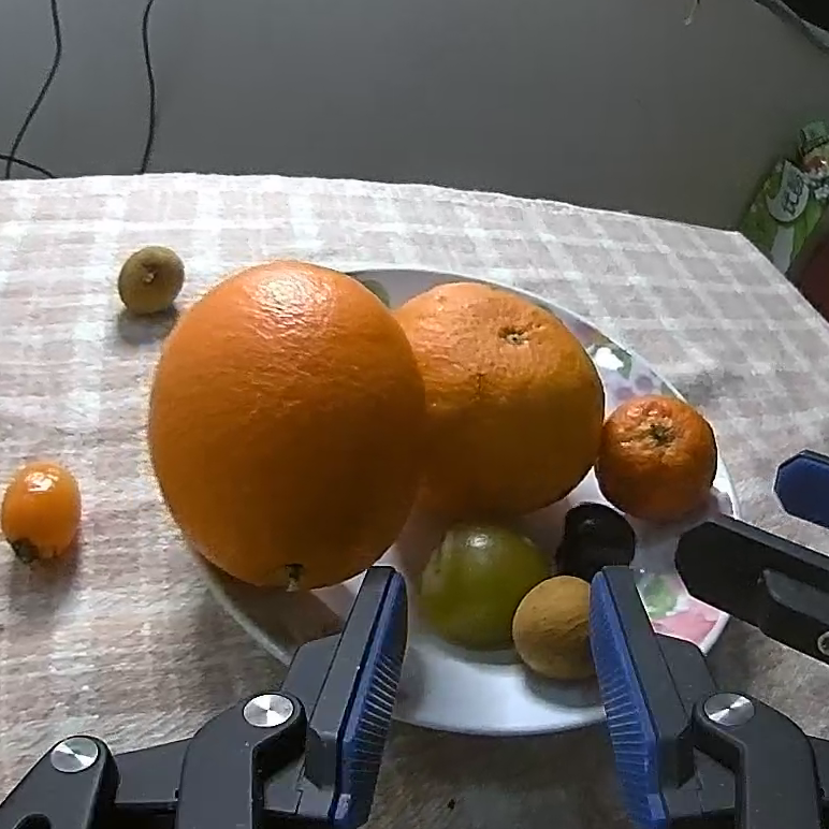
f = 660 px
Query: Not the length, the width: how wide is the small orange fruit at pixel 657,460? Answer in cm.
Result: Best guess: 4 cm.
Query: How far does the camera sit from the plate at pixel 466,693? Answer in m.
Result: 0.14 m from the camera.
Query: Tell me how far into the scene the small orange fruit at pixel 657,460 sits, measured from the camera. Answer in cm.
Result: Looks like 19 cm.
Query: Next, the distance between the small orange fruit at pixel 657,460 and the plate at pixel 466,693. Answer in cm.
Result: They're about 9 cm apart.
